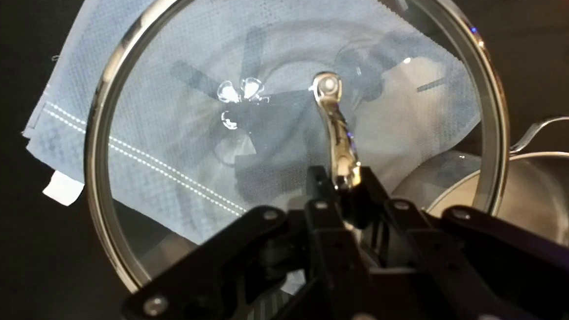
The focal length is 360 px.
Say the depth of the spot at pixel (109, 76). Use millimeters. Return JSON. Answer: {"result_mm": 170}
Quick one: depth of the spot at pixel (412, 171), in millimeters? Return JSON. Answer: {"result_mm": 399}
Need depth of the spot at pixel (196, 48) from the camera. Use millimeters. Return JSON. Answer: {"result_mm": 384}
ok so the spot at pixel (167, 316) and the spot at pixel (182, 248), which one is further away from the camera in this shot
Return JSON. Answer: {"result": "spot at pixel (182, 248)"}
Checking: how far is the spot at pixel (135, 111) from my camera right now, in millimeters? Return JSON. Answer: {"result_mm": 395}
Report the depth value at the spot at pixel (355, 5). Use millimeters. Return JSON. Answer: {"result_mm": 382}
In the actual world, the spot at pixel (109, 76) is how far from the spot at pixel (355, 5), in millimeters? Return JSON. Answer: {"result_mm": 293}
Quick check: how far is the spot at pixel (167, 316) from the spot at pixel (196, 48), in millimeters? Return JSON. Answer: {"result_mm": 349}
